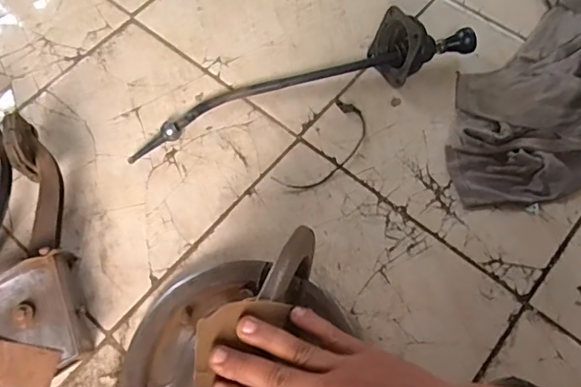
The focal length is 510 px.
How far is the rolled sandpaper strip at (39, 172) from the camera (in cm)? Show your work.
Endpoints: (17, 112), (48, 250)
True span ~ 19.8 cm
Span in pixels = sqrt((48 - 17)**2 + (250 - 112)**2) = 141 px
Depth = focal length * true span / span in pixels = 510 * 19.8 / 141 = 71.6 cm
